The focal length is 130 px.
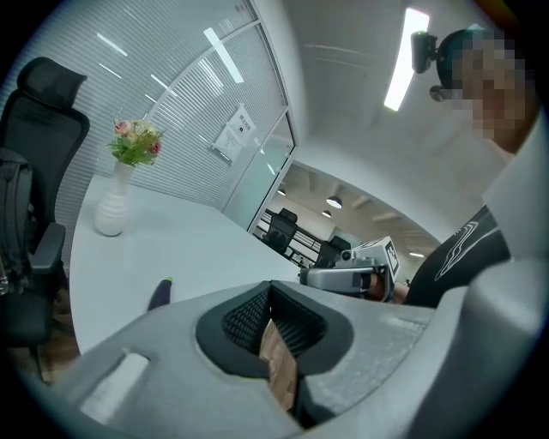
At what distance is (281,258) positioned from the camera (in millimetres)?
901

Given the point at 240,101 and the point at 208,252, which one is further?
the point at 240,101

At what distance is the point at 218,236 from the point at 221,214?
0.52 m

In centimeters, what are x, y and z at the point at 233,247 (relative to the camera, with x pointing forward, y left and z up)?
(66.7, 21.6, -15.6)

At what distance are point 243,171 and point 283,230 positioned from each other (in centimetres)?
122.0

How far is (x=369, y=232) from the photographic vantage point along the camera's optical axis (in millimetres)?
4512

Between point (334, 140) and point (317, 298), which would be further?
point (334, 140)

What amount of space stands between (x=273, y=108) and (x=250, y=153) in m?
0.66

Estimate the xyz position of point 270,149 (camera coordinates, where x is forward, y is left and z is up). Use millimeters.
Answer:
(1804, 53, 1031)

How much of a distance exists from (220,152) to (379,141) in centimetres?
304.7

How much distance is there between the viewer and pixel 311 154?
7.829ft

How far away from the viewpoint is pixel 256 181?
190.3 centimetres

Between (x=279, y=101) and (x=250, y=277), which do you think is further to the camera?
(x=279, y=101)

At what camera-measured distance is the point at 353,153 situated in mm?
2169

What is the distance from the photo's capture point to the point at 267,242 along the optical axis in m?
2.23

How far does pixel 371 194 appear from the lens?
6.407 ft

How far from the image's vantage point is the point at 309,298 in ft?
0.25
